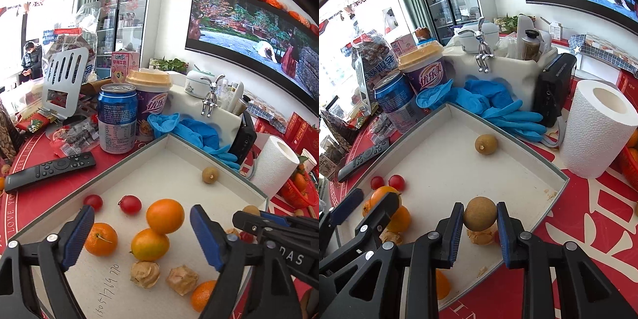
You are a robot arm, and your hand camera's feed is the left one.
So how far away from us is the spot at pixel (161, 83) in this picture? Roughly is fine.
9 inches
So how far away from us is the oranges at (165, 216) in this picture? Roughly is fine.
5 inches
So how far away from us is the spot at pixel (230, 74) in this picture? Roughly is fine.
57 inches
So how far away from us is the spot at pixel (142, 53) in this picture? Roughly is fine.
59 inches
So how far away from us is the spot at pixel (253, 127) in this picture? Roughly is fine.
10 inches
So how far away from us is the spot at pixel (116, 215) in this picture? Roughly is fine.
6 inches
